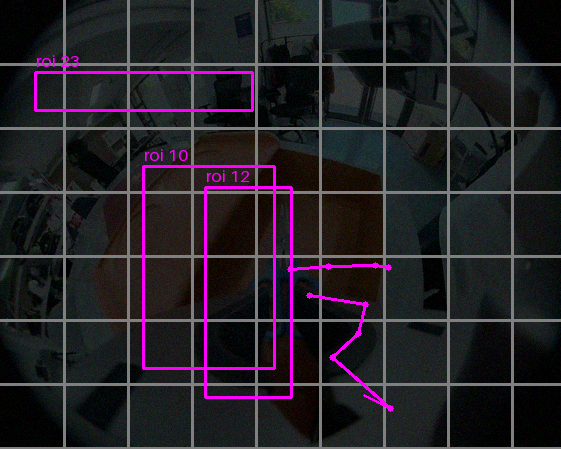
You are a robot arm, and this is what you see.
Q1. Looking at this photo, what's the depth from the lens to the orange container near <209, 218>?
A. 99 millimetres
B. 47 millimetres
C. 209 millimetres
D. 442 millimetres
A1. A

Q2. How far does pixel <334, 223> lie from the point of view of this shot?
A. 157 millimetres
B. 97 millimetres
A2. A

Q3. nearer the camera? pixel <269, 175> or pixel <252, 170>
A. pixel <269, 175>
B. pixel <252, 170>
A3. B

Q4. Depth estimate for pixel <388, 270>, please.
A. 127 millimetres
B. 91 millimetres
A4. A

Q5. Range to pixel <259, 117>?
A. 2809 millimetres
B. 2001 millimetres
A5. B

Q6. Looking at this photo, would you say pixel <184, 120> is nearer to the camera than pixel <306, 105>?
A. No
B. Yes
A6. A

